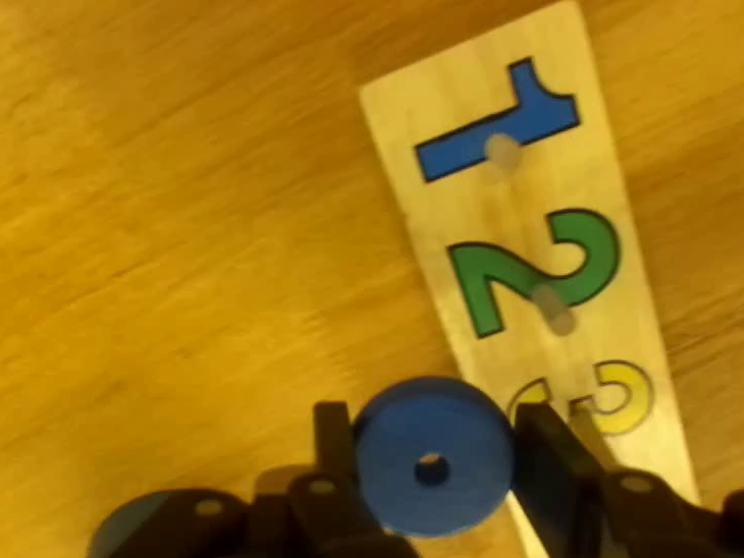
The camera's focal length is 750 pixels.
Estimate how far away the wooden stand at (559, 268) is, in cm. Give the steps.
Physical span: about 5.8 cm
Edge pixels: (431, 301), (641, 248)
Span in pixels = sqrt((641 - 431)^2 + (301 - 248)^2) = 217 px
Depth = focal length * physical span / span in pixels = 750 * 5.8 / 217 = 20.0 cm
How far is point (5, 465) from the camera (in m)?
0.245
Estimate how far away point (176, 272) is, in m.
0.213
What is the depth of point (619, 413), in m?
0.223
